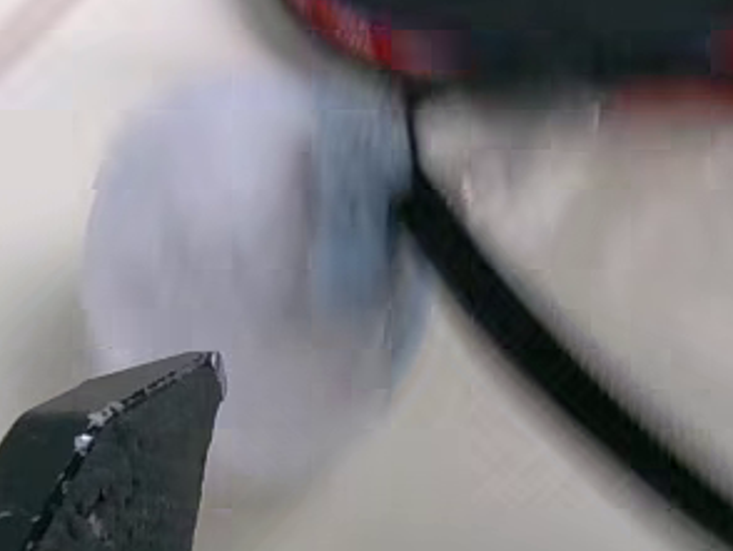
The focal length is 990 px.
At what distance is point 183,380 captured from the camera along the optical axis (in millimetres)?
94

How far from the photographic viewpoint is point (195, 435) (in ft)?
0.32

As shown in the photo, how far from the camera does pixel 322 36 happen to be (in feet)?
0.90

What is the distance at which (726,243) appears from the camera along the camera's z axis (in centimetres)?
24.4

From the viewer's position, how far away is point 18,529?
66 millimetres

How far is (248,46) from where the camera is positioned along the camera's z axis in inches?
11.03

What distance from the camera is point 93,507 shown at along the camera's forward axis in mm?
73

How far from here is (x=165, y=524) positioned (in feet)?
0.28

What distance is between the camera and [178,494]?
0.296 ft
